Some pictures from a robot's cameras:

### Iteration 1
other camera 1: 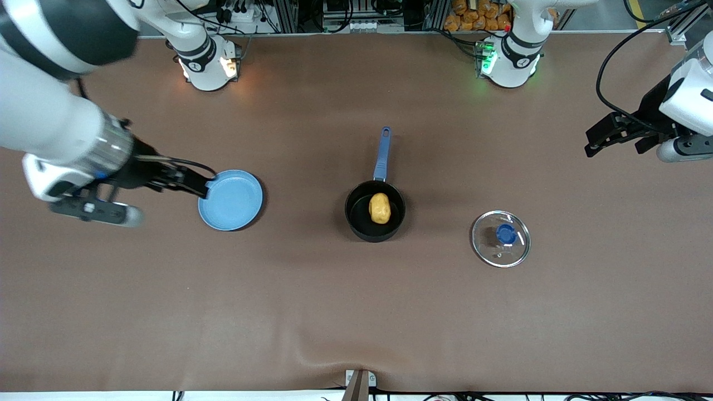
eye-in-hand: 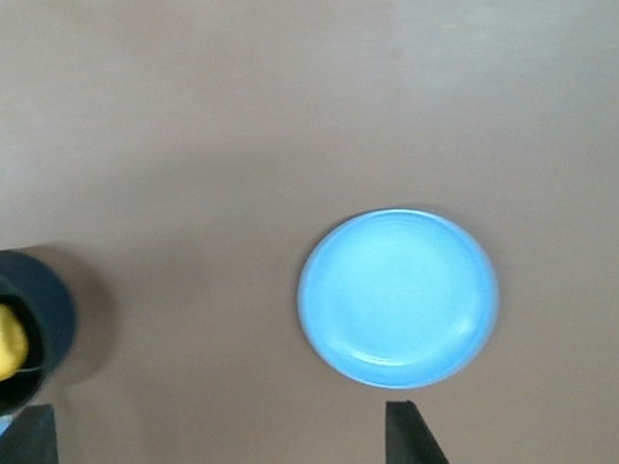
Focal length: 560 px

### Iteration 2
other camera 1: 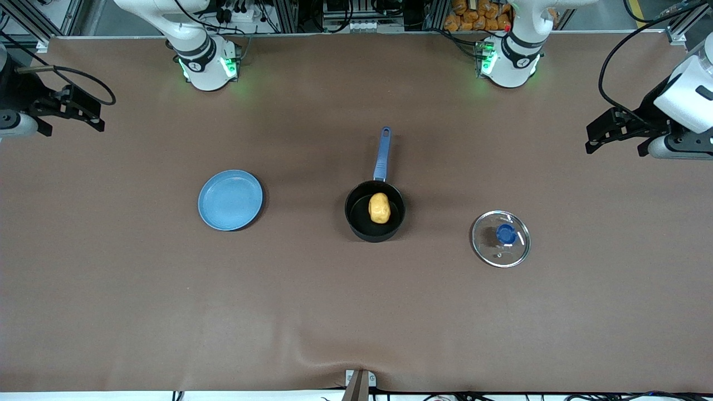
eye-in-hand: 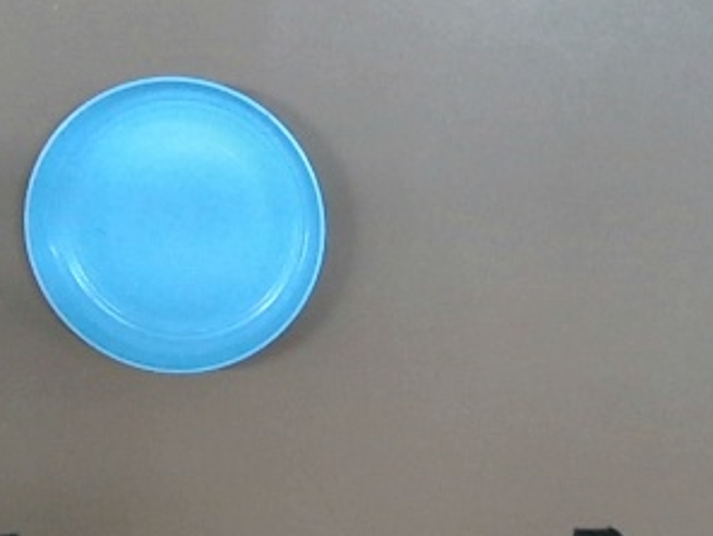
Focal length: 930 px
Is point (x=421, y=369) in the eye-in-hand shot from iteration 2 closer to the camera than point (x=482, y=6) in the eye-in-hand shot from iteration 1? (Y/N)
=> N
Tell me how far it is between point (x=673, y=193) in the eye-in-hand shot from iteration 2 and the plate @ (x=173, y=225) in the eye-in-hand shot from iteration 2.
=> ~340 millimetres
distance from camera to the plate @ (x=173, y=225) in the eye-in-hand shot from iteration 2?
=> ~627 millimetres
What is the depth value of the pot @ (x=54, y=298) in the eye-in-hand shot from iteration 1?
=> ~598 millimetres
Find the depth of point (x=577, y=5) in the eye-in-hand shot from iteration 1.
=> ~552 millimetres
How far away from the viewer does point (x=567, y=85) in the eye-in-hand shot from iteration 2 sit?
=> ~614 millimetres
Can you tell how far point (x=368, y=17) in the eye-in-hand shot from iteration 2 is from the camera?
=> ~605 millimetres
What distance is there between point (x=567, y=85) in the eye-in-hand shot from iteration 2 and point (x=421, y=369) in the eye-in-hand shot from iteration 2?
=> ~219 millimetres
